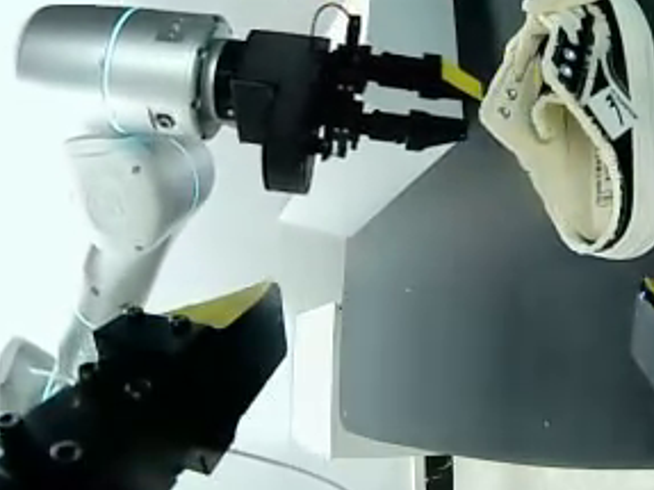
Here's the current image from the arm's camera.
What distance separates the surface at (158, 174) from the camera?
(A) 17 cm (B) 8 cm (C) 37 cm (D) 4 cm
(C)
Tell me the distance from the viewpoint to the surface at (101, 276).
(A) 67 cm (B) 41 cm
(B)
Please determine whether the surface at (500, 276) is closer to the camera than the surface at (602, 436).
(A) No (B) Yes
(A)
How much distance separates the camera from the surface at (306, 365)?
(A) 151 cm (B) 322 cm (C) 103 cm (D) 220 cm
(A)
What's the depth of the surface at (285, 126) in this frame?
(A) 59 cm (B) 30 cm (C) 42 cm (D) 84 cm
(B)
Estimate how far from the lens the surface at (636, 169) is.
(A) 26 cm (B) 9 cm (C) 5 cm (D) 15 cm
(A)
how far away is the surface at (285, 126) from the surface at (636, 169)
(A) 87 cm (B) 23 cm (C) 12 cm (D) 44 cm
(B)
